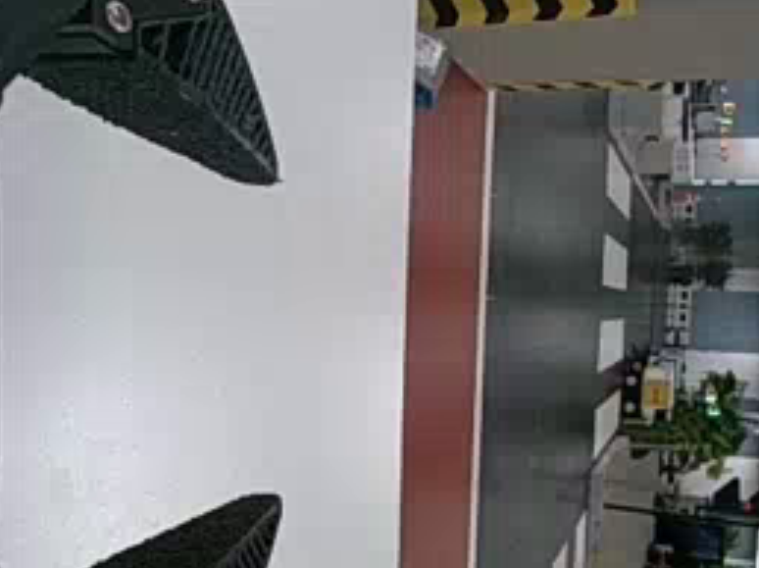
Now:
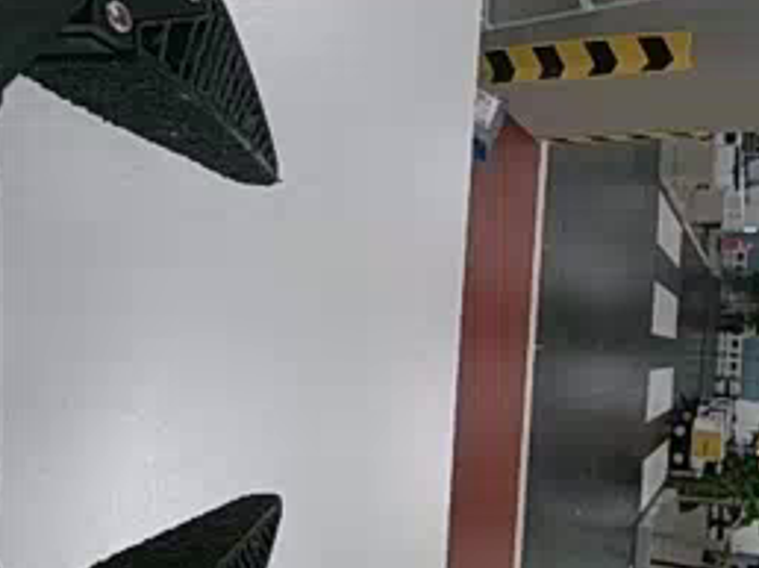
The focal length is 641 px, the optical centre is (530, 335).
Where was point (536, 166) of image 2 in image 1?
[484, 115]
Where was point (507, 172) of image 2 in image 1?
[454, 121]
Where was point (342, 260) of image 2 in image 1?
[290, 193]
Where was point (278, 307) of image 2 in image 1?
[229, 235]
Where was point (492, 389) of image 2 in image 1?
[444, 341]
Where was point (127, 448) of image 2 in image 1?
[94, 361]
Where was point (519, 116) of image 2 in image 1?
[465, 62]
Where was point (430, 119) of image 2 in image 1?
[371, 57]
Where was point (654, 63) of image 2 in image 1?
[599, 8]
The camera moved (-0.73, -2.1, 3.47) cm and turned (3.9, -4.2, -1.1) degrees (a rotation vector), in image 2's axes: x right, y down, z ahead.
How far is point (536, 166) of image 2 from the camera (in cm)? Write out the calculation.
In image 1: (484, 115)
Lens distortion: small
With the camera's turn undone = (484, 115) rotated by (-3.9, 4.2, 1.1) degrees = (535, 163)
Shift in y = 163 − 166 = -3 px, too small to triangulate
Estimated depth ≈ 319.4 cm
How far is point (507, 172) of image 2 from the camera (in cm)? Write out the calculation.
In image 1: (454, 121)
Lens distortion: small
With the camera's turn undone = (454, 121) rotated by (-3.9, 4.2, 1.1) degrees = (506, 169)
Shift in y = 169 − 172 = -3 px, too small to triangulate
Estimated depth ≈ 285.5 cm
